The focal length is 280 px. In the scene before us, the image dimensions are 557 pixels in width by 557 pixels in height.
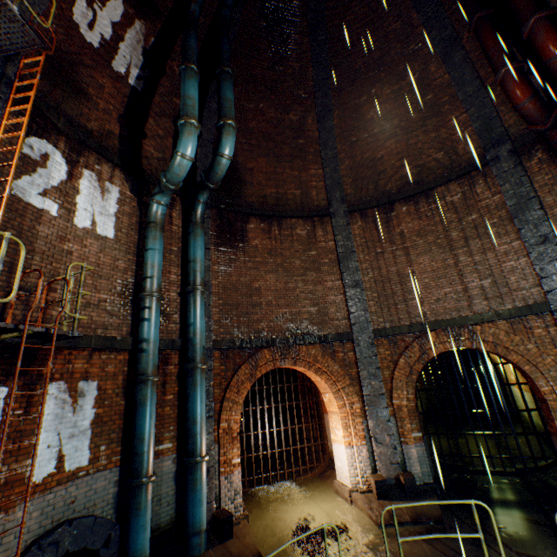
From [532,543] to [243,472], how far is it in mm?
10135

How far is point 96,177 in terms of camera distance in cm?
715

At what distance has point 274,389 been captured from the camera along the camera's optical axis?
1822 centimetres

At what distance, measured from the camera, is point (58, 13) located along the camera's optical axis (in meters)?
6.58

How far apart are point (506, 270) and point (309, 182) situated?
24.7 feet

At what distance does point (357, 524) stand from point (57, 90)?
13.0 metres

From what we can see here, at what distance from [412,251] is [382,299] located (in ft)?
6.80

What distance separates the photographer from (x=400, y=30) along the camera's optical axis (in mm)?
10156

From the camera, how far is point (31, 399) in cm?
496

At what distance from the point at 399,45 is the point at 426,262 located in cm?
815

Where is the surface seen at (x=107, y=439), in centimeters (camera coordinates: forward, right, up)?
(590, -362, -342)

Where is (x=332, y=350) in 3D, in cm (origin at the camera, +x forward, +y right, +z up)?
(959, 184, -247)

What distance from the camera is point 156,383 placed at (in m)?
6.49

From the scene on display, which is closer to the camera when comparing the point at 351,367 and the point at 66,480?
the point at 66,480

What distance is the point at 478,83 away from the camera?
9.29 metres

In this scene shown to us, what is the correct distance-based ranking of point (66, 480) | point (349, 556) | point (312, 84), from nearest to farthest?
point (66, 480) < point (349, 556) < point (312, 84)

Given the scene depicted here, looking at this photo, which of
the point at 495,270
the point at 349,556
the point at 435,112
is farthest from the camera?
the point at 435,112

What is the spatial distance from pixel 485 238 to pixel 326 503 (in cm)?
964

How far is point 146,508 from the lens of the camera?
5621mm

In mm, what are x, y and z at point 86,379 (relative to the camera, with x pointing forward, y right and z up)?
(5852, -4032, -2130)

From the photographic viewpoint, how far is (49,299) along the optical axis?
556cm

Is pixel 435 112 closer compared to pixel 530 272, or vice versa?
pixel 530 272
